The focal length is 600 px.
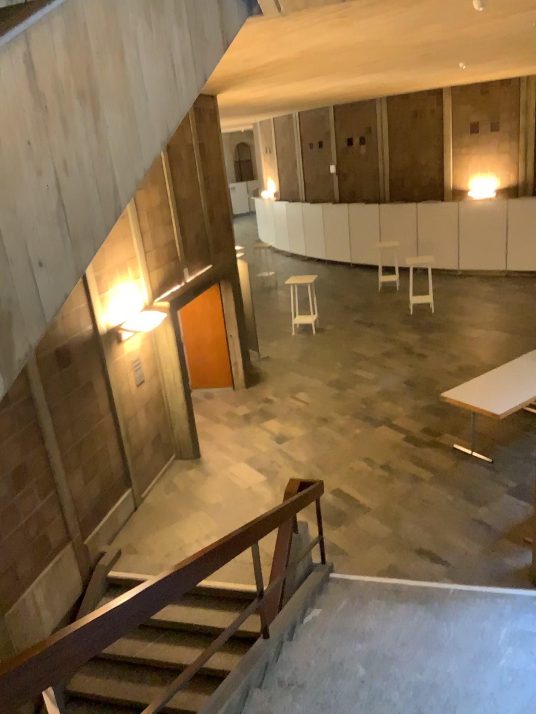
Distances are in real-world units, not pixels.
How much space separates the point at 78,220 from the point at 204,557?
1551 mm

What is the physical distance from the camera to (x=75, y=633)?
5.88 ft

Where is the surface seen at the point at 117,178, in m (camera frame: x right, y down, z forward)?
(-0.61, -0.70, 2.44)

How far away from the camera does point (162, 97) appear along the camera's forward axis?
2.82 metres

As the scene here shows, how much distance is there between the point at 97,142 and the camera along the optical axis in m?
2.31

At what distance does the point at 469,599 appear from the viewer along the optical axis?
172 inches

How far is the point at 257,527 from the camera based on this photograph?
3.20m

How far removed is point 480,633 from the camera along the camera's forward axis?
13.0 feet

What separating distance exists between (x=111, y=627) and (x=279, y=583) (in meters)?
2.37

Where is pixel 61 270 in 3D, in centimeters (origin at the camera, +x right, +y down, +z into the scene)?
(-71, -27, 207)

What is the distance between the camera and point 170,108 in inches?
114

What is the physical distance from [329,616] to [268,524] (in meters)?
1.41

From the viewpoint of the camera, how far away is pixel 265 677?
3348 mm

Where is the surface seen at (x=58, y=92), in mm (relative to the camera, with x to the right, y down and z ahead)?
(-717, -886, 2055)

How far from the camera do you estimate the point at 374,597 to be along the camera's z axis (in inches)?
179

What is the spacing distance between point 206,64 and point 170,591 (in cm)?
283

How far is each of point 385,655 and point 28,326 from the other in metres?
3.08
